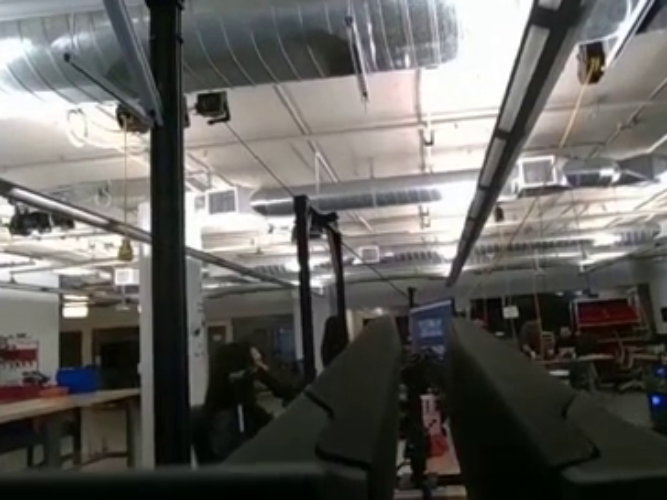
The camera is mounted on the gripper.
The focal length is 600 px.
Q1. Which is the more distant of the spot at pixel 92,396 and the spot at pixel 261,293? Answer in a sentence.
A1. When the spot at pixel 92,396 and the spot at pixel 261,293 are compared by camera distance, the farther is the spot at pixel 261,293.

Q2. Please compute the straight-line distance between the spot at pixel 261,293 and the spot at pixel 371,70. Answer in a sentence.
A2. A straight line from the spot at pixel 261,293 to the spot at pixel 371,70 would be 3.43 metres long.

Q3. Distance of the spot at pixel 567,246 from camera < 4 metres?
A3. no

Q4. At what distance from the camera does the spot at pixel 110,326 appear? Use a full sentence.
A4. The camera's distance to the spot at pixel 110,326 comes out to 5.80 metres.

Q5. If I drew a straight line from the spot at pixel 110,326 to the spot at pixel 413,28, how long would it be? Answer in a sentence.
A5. A straight line from the spot at pixel 110,326 to the spot at pixel 413,28 would be 4.41 metres long.

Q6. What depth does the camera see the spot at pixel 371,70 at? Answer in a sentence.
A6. The camera sees the spot at pixel 371,70 at a depth of 2.82 metres.

